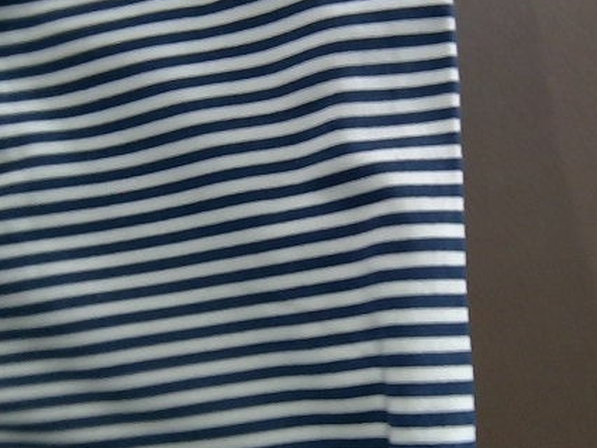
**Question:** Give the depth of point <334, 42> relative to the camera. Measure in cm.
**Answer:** 17.7 cm or so.

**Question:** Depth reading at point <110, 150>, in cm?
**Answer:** 18.8 cm, roughly.

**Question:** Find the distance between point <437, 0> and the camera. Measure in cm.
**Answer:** Maybe 17.4 cm.

